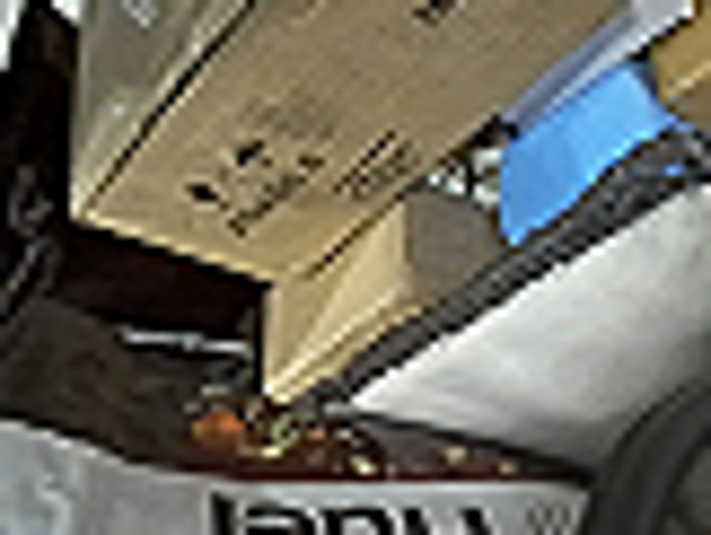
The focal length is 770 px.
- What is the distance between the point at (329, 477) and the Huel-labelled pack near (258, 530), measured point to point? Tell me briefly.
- It's about 0.031 metres.
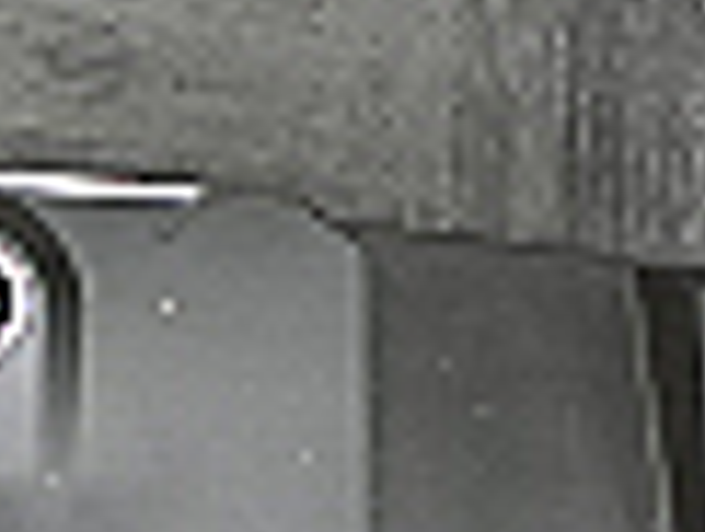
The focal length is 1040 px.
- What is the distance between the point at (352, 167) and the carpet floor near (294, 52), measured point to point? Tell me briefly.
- It's about 0.093 metres.
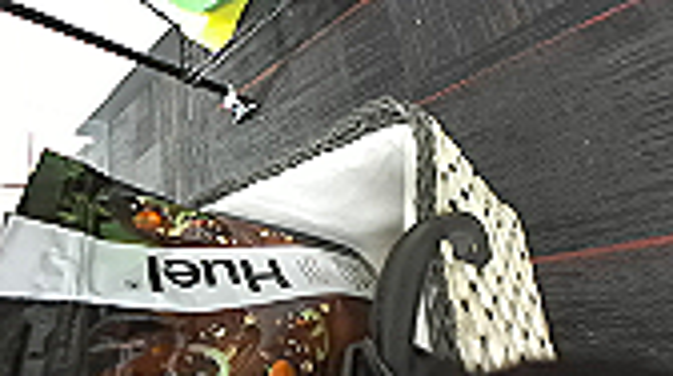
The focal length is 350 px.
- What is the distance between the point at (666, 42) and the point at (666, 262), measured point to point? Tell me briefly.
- It's about 0.185 metres.
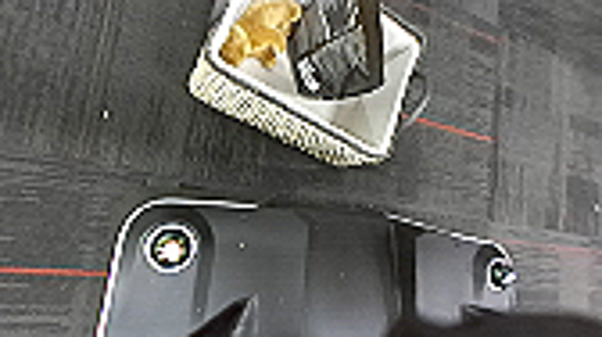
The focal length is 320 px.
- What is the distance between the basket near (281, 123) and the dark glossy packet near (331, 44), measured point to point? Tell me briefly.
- It's about 0.171 metres.
